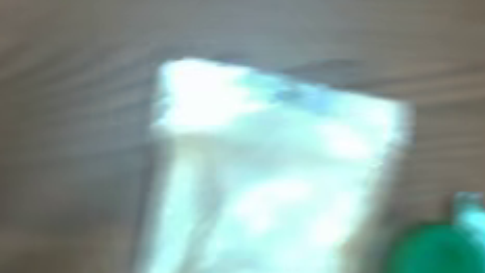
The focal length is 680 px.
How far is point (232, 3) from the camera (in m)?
0.470
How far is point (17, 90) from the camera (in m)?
0.438
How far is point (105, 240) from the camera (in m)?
0.438
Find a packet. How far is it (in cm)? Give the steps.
Location: (279, 149)
Opposite edges: (146, 238), (356, 271)
Apparent size = √((356 − 146)² + (271 − 238)²) = 213 px
True size ≈ 13.8 cm
Distance from the camera = focal length × true size ÷ apparent size = 680 × 13.8 ÷ 213 = 44.1 cm
